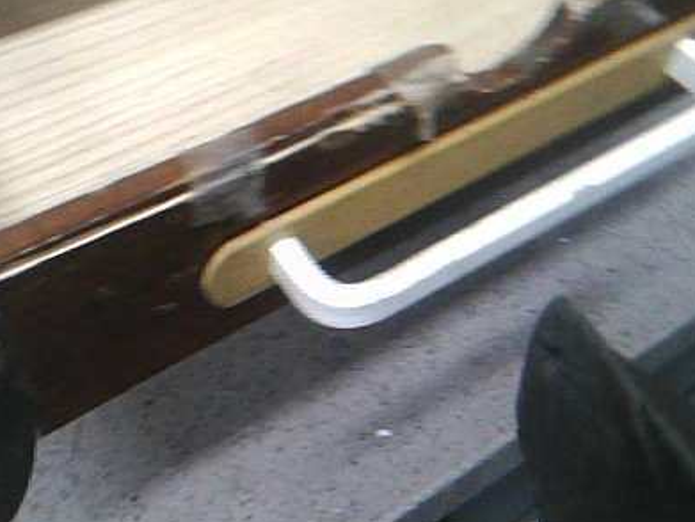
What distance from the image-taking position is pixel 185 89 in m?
0.323

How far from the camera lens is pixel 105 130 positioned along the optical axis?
31.2 centimetres

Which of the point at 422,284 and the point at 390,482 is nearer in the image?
the point at 422,284

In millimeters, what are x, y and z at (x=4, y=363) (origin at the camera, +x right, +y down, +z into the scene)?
(-40, 12, 101)

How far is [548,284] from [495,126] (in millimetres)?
173

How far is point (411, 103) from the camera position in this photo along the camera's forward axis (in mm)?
232

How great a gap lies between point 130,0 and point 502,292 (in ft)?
0.701

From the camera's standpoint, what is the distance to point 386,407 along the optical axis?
0.381 metres

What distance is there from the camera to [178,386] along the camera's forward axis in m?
0.384

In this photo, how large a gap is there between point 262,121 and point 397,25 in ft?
0.484

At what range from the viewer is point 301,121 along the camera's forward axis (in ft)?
0.723

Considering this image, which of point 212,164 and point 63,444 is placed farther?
point 63,444

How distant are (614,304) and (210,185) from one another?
10.10 inches

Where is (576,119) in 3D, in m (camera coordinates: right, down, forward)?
(0.074, -0.046, 0.287)

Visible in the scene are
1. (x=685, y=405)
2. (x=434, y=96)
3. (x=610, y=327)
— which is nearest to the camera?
(x=685, y=405)

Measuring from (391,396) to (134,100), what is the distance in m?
0.167

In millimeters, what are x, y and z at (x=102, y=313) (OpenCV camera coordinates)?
(-63, 14, 224)

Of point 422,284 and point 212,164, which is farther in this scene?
point 422,284

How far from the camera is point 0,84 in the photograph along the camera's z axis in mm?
324

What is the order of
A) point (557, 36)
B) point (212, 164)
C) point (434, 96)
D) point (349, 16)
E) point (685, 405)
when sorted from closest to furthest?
point (685, 405), point (212, 164), point (434, 96), point (557, 36), point (349, 16)

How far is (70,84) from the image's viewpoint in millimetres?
325

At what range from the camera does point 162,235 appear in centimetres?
21.5

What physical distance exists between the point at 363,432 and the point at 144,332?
15.6 cm
